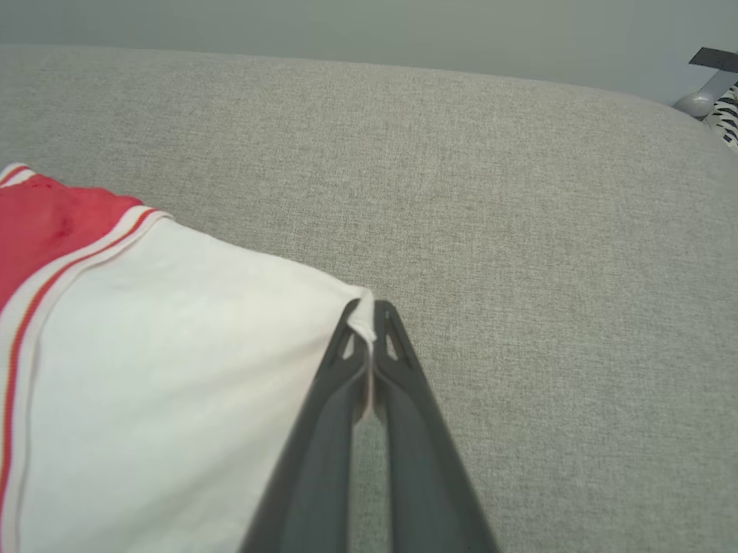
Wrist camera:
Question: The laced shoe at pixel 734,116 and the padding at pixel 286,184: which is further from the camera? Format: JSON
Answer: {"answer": "laced shoe"}

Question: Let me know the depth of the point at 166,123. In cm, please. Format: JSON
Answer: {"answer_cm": 21.6}

